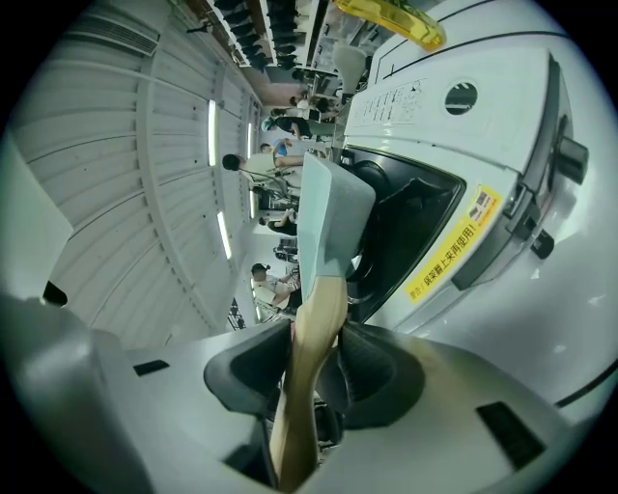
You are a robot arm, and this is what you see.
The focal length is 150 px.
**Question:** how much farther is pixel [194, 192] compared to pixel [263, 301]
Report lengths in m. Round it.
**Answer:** 0.3

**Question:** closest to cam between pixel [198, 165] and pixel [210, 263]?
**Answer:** pixel [198, 165]

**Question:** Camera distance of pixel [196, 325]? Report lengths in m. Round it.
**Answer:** 2.5

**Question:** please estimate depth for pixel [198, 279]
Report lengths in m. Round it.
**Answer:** 2.8

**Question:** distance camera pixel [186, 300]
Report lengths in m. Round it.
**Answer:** 2.3

